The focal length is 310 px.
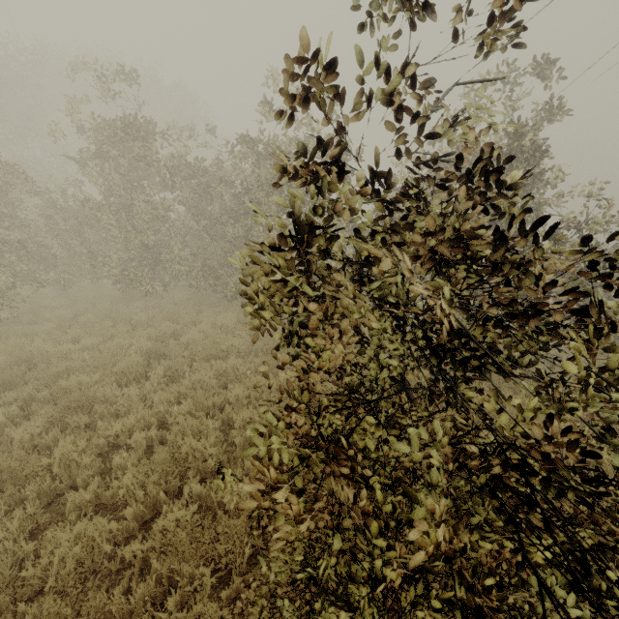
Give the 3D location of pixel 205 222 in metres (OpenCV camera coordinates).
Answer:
(-3.80, -3.16, 11.30)

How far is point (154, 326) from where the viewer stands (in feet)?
32.7

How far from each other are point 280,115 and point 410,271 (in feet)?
2.80

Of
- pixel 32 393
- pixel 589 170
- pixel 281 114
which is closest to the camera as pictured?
pixel 281 114

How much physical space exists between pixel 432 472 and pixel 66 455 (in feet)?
17.9

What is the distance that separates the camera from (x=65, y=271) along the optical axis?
473 inches

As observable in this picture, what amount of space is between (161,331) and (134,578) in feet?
23.8

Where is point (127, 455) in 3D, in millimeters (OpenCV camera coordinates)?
(-2803, 2238, 4758)

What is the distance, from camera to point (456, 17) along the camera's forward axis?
1.62 meters

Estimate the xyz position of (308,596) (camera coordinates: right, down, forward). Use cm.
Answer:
(-1, 180, 194)

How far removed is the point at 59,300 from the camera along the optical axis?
36.0 feet

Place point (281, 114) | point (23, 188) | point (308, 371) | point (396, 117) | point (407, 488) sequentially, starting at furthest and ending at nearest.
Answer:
point (23, 188), point (308, 371), point (396, 117), point (281, 114), point (407, 488)

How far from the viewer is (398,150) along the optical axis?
1.62m

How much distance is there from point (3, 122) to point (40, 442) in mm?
19179

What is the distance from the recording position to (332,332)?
1.35 metres

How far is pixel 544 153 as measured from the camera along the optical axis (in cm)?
645

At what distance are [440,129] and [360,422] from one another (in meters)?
1.89

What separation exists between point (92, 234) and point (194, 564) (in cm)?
1145

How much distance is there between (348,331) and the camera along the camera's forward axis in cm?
136

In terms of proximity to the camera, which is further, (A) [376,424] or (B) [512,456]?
(A) [376,424]

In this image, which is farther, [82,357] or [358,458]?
[82,357]

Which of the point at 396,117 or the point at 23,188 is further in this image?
the point at 23,188

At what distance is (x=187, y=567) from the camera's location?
10.9 feet
